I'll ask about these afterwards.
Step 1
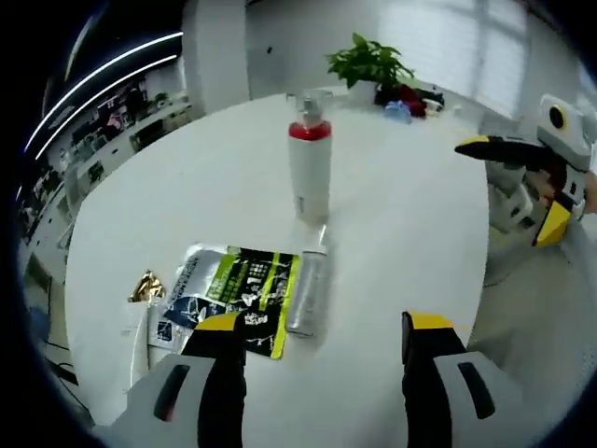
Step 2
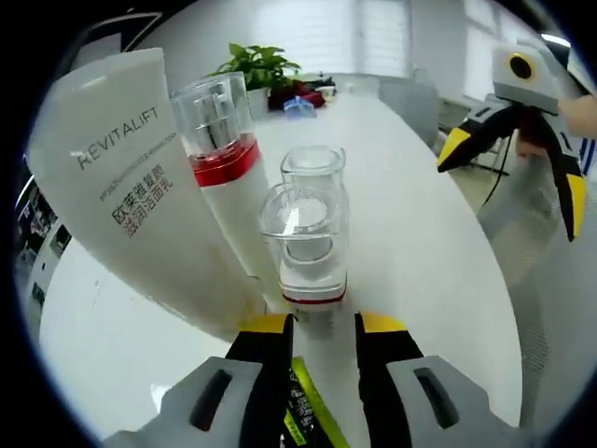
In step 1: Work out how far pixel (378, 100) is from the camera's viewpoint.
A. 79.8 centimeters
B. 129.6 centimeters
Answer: A
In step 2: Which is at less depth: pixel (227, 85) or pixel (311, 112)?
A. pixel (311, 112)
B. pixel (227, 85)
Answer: B
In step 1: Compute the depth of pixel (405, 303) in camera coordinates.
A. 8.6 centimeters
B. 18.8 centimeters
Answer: B
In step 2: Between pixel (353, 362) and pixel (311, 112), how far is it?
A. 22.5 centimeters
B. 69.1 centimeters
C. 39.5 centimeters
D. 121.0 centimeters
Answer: B
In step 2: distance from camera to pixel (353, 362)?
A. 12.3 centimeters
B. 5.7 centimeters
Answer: A
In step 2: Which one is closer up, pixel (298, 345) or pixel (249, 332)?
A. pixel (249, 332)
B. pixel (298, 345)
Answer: A
